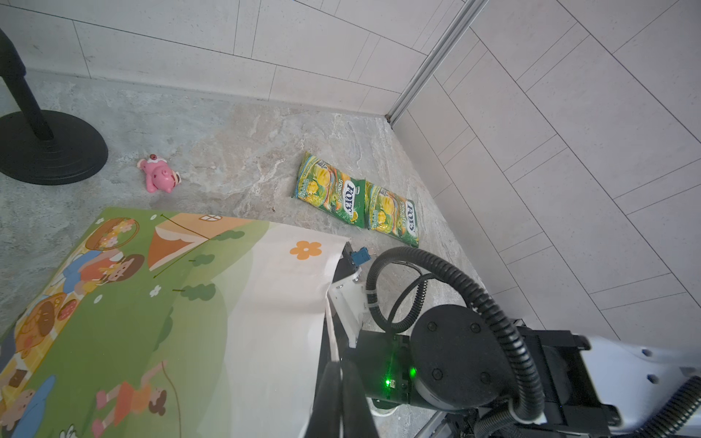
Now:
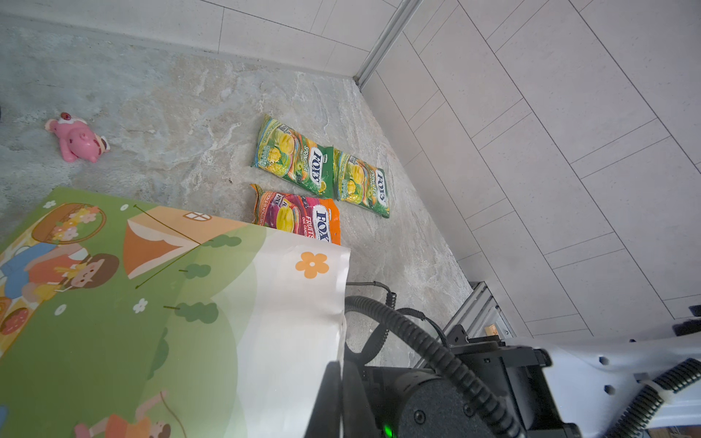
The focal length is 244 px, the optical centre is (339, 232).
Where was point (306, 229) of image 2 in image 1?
hidden
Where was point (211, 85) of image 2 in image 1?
[262, 128]
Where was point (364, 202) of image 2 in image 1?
[393, 231]
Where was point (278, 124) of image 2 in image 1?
[316, 160]
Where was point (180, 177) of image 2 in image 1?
[232, 205]
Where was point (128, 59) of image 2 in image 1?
[199, 109]
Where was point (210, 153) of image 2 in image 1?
[258, 185]
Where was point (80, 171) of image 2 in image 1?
[158, 199]
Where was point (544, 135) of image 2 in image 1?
[581, 169]
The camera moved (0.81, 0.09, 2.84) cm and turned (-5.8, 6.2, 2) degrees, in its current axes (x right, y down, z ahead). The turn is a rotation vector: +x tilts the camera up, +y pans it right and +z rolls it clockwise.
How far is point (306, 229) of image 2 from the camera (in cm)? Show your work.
In image 1: hidden, so can't triangulate
Depth ≈ 44.0 cm
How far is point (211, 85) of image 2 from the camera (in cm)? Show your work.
In image 1: (262, 128)
Lens distortion: small, but non-square pixels can throw off triangulation
Depth ≈ 47.4 cm
